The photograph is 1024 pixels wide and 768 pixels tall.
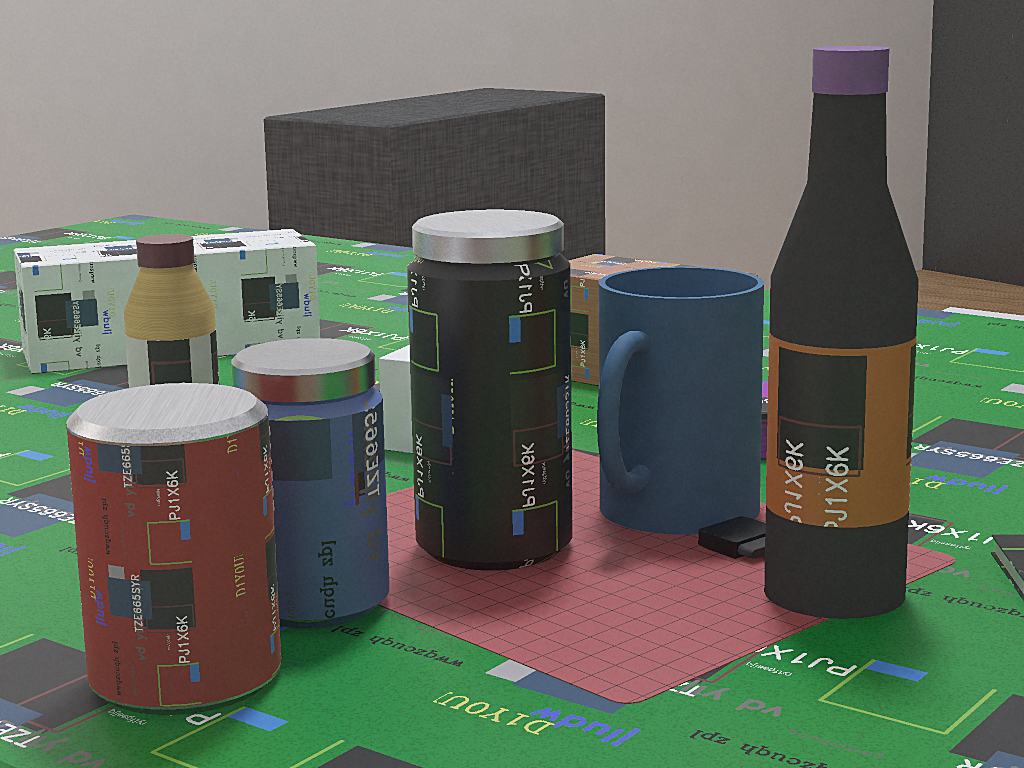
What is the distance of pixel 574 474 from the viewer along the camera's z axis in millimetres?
933

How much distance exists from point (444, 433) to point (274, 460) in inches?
3.78

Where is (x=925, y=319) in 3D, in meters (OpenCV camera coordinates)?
(0.300, -0.047, 1.284)

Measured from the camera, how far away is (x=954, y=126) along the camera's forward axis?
176.28 inches

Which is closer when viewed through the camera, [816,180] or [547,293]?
[816,180]

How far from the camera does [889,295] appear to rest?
2.303 feet

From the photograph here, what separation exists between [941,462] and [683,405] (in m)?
0.20

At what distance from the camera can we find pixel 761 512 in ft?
2.85

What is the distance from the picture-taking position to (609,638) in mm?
717

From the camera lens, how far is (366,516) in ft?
2.39

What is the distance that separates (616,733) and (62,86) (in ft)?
8.69

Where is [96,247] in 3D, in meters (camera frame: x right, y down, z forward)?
(-0.286, -0.094, 1.215)

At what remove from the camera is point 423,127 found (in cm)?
267.4

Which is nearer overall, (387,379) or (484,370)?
(484,370)

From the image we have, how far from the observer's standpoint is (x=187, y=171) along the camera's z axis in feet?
10.66

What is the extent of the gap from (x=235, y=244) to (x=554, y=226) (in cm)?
49.2

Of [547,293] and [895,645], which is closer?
[895,645]
